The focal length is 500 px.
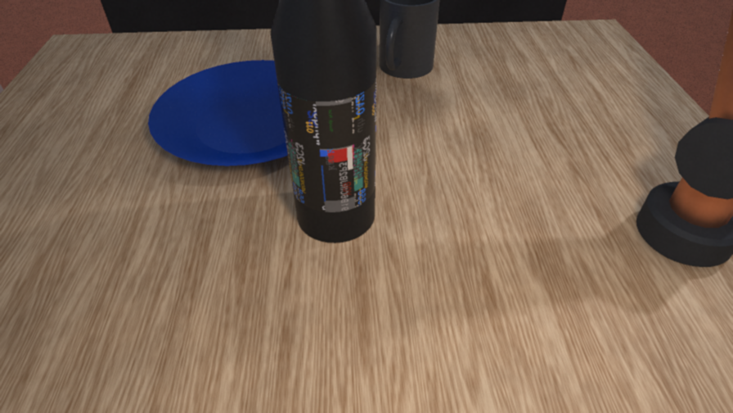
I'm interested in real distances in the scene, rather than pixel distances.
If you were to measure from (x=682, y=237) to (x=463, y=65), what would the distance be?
37.8cm

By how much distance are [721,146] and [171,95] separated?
0.56m

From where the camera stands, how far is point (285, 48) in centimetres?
33.6

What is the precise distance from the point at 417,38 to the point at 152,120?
0.34 metres

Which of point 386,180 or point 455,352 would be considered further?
point 386,180

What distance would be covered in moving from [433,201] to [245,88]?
11.98 inches

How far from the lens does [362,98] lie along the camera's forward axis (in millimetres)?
367

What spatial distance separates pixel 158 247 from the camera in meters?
0.46

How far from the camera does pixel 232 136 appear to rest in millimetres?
573

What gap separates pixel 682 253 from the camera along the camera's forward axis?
0.43 meters

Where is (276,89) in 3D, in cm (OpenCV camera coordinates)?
(-11.6, -15.0, 64.1)

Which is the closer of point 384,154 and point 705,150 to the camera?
point 705,150

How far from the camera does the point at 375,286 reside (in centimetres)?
42.4

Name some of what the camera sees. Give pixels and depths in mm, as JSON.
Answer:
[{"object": "mug", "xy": [408, 37], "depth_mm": 632}, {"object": "plate", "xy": [222, 115], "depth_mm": 603}]

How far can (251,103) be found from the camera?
0.62m

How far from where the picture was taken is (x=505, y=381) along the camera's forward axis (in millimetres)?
362

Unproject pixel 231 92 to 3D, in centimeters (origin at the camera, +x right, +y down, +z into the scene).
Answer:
(-17.3, -14.6, 63.8)

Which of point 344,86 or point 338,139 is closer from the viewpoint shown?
point 344,86
